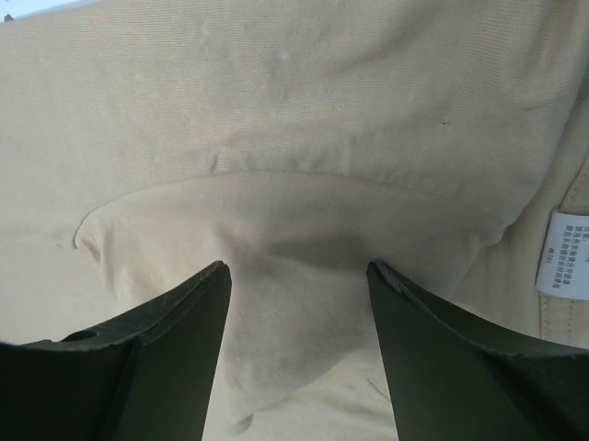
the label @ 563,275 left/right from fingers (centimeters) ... right 9
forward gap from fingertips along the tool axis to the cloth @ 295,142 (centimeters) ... 3
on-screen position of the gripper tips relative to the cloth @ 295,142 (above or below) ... below
